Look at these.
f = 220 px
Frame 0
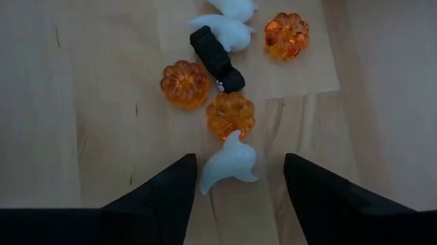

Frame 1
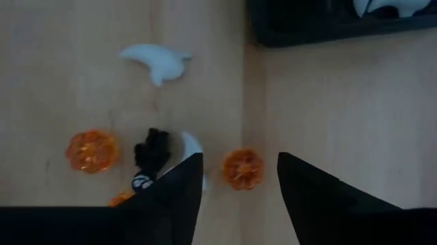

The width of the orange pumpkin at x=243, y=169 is 0.9 inches.
